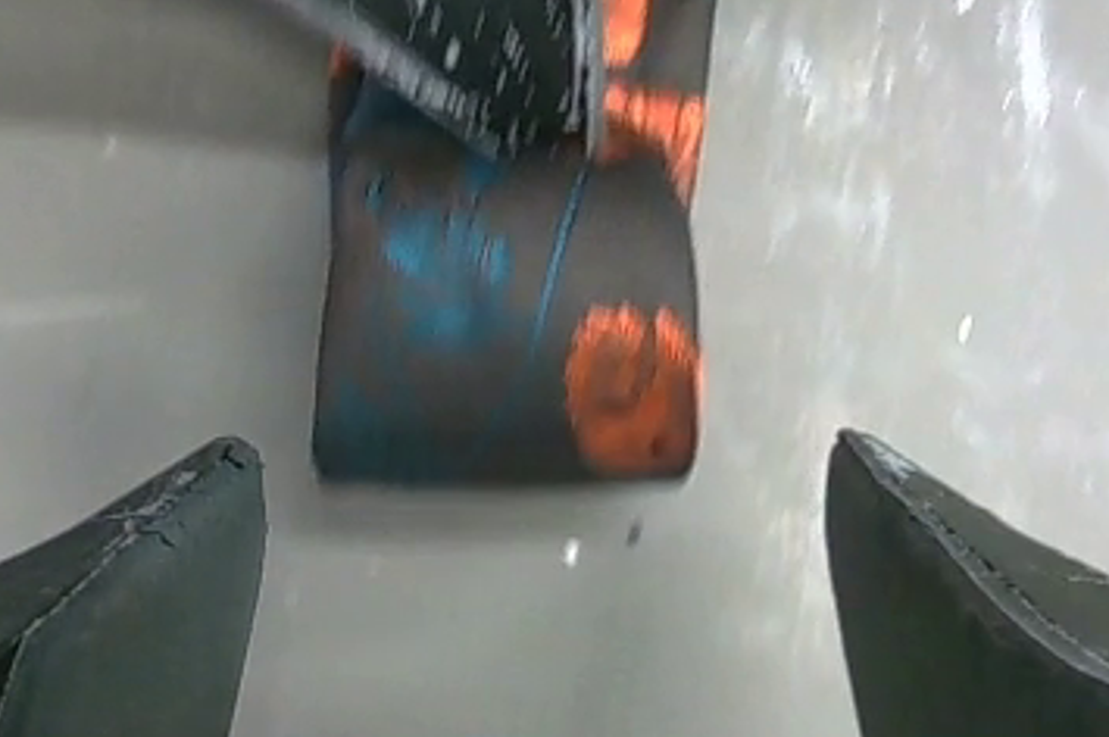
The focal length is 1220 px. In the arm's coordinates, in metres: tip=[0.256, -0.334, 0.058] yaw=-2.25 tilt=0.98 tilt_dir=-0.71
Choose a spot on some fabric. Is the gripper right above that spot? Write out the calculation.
Fabric: at (510, 332)
Going straight down, the gripper lands at: (534, 464)
Offset right in the image: about -0.004 m
Offset up in the image: about 0.019 m
Image right, in the arm's axes = (cos(yaw), sin(yaw)) = (cos(-2.25), sin(-2.25)) = (-0.628, -0.778)
Image up, in the arm's axes = (-sin(yaw), cos(yaw)) = (0.778, -0.628)
Move = offset right * image right + offset up * image up = -0.004 * (-0.628, -0.778) + 0.019 * (0.778, -0.628) = (0.017, -0.009) m
New position = tip + move = (0.256, -0.334) + (0.017, -0.009) = (0.273, -0.343) m
Length of the move = sqrt(0.017^2 + (-0.009)^2) = 0.019 m
Lined up (within 0.02 m)? 0.019 < 0.02, so yes
